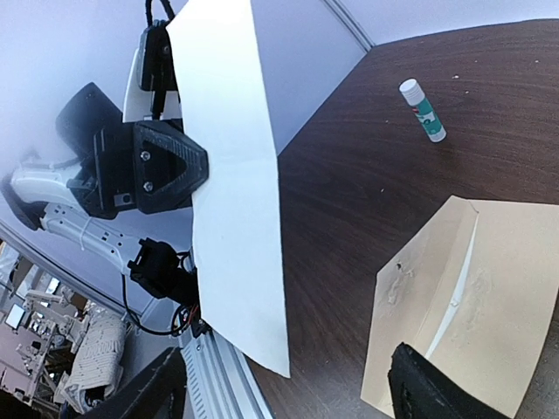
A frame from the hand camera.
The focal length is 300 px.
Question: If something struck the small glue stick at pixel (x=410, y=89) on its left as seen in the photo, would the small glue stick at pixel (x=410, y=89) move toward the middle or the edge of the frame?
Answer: the edge

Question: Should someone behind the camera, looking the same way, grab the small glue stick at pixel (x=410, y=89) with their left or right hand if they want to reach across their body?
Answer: left

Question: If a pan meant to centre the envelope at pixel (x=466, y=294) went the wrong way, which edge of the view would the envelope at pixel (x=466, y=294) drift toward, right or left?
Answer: right

